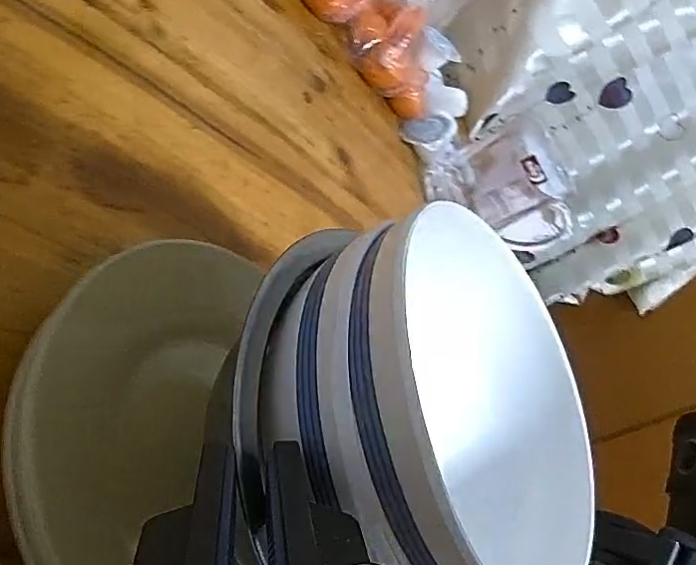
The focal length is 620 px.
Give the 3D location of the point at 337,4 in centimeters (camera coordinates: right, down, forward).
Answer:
(-0.2, -23.8, 49.0)

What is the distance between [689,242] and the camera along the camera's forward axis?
3.442 feet

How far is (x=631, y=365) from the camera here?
1133 millimetres

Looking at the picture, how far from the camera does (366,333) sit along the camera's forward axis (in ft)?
0.41

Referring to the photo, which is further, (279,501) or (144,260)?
(144,260)

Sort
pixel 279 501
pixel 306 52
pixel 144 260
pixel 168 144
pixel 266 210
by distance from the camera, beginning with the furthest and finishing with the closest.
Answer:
pixel 306 52, pixel 266 210, pixel 168 144, pixel 144 260, pixel 279 501

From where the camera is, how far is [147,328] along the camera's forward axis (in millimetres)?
177

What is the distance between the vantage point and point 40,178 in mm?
198

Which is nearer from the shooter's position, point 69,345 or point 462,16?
point 69,345

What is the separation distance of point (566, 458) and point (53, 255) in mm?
183

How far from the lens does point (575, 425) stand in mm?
193

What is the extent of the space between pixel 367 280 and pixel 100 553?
0.10m

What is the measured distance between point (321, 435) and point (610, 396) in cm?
116.4

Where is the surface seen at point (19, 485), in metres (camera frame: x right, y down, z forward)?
(-0.077, 0.049, 0.126)

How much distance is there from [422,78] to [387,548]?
0.52 metres

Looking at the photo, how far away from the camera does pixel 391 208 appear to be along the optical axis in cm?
45.4

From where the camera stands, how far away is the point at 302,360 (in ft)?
0.44

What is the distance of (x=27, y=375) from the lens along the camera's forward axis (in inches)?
5.38

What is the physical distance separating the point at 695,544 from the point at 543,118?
91.9 cm

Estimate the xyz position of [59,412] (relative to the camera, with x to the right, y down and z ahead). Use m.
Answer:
(-0.072, 0.033, 0.139)

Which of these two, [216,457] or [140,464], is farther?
[140,464]

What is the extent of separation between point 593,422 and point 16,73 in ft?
3.87

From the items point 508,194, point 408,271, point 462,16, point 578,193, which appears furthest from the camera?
point 578,193
